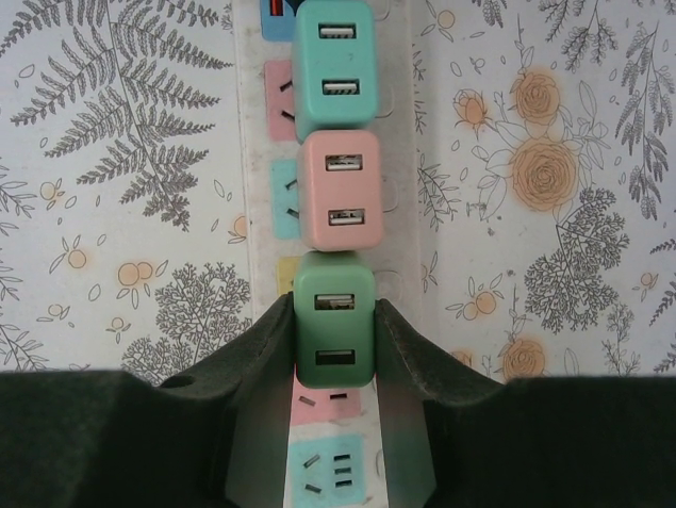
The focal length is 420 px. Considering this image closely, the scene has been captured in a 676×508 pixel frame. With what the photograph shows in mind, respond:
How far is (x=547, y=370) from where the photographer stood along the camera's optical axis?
23.9cm

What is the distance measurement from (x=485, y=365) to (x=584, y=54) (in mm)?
182

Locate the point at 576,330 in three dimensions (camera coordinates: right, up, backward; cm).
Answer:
(13.8, -4.4, -24.0)

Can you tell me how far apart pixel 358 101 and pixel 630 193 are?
193mm

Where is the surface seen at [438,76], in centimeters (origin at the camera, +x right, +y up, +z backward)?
(5.2, 9.3, -21.8)

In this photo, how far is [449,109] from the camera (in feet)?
0.722

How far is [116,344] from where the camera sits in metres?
0.204

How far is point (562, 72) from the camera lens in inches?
8.97

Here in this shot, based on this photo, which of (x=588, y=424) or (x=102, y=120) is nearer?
(x=588, y=424)

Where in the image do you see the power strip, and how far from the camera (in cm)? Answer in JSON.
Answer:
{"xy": [400, 212], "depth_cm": 18.8}

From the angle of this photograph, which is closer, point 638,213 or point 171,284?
point 171,284

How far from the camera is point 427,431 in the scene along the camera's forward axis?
3.2 cm

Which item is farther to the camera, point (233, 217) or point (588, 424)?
point (233, 217)

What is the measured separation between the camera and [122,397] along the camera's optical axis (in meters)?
0.035

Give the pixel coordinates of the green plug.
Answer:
[334,318]

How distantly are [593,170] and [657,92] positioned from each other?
6.0 cm

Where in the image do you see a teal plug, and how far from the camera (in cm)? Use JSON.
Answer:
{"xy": [334, 63], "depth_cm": 13.4}

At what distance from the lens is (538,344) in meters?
0.237

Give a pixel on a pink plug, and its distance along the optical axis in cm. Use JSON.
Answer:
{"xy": [339, 191], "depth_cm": 13.8}

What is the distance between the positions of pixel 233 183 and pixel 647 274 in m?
0.242

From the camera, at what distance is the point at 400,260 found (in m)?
0.191
